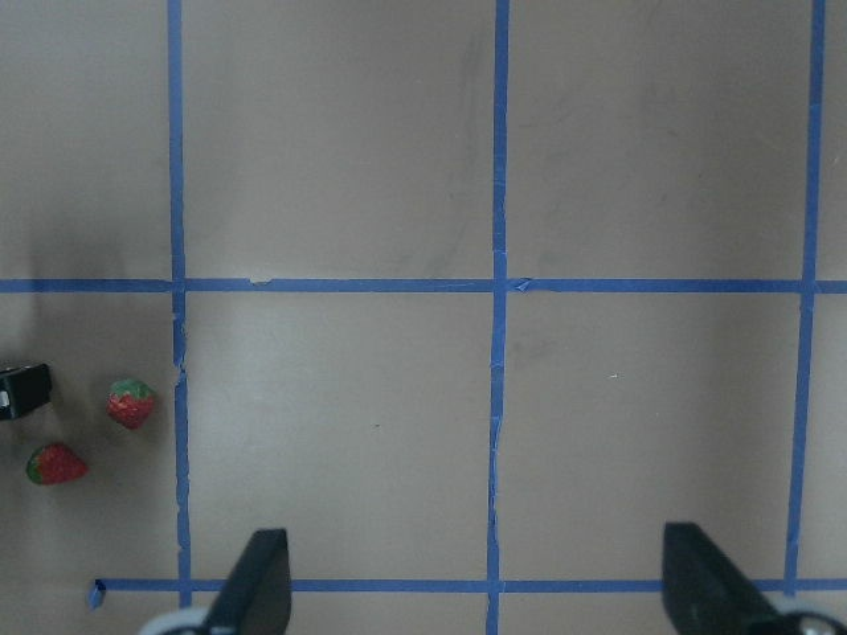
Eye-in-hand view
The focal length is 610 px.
**How far from the tips of my gripper is the strawberry near [50, 466]?**
about 0.407 m

